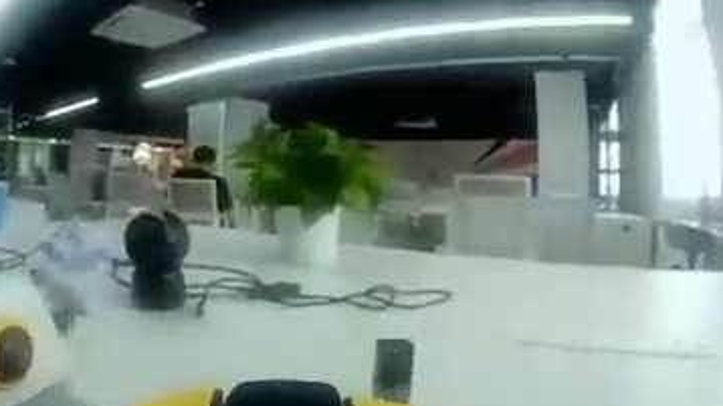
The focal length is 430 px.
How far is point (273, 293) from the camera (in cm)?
67.6
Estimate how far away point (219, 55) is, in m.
4.62
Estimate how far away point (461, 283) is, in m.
0.80
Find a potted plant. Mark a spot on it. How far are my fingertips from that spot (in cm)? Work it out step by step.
Where the fingertips would meet: at (336, 367), depth ~ 12.8 cm
Potted plant: at (310, 172), depth ~ 87.6 cm
Forward = object depth - fingertip depth = 87.6 - 12.8 = 74.8 cm
Right of the fingertips ~ 0.7 cm
Down from the fingertips ~ -9.5 cm
Total distance = sqrt(forward**2 + right**2 + down**2) = sqrt(74.8**2 + 0.7**2 + (-9.5)**2) = 75.4 cm
